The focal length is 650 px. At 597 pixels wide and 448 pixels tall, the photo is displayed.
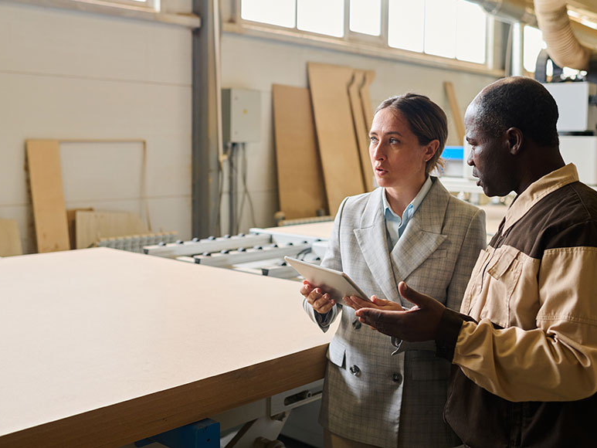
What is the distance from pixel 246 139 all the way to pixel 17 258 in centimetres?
299

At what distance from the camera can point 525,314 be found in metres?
1.02

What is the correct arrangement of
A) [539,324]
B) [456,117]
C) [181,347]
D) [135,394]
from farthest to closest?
1. [456,117]
2. [181,347]
3. [135,394]
4. [539,324]

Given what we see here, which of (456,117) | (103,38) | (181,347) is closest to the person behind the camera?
(181,347)

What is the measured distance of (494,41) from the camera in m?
9.00

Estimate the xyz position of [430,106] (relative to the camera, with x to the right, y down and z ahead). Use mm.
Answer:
(324, -289, 1584)

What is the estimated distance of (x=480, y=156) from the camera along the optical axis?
3.63ft

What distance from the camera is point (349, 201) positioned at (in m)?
1.67

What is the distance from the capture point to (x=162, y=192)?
5.26 meters

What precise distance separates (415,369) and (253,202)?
455 cm

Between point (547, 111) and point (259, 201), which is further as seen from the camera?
point (259, 201)

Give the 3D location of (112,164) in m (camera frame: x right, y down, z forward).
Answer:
(-1.42, -0.46, 4.91)

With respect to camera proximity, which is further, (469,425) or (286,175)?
(286,175)

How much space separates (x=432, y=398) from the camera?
1.50 meters

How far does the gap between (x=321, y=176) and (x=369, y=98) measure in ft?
3.73

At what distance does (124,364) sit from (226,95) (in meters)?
4.25

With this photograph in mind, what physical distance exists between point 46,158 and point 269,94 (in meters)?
2.28

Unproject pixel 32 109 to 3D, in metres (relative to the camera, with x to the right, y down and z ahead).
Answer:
(-1.83, -0.79, 4.43)

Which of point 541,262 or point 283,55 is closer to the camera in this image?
point 541,262

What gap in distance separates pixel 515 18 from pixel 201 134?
3.22 m

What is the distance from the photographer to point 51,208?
4489mm

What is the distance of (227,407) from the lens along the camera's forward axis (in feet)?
4.57

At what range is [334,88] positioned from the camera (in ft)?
21.5
